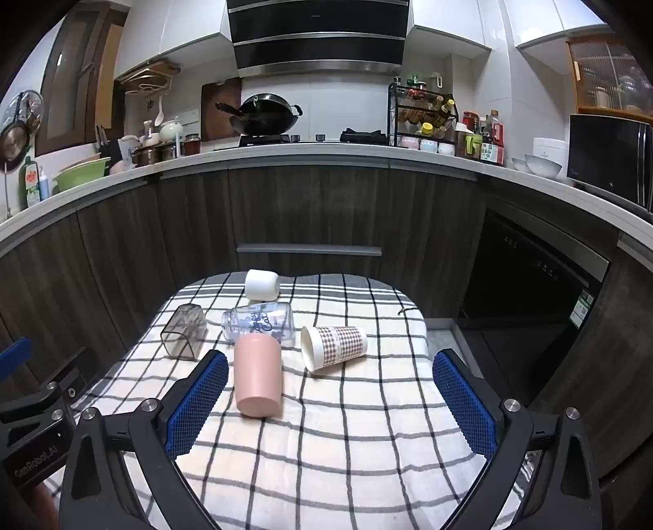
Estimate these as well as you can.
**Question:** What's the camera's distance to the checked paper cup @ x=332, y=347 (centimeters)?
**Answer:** About 36.6 cm.

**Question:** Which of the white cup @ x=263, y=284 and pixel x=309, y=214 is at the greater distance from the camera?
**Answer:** Probably pixel x=309, y=214.

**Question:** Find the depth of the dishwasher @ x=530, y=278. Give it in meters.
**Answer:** Somewhere near 0.569 m.

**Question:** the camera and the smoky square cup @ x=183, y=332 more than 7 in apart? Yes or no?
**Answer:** Yes

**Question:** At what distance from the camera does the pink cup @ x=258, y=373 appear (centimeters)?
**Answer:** About 30.5 cm.

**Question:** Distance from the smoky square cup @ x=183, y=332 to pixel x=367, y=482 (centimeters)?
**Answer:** Straight line: 35.0 cm.

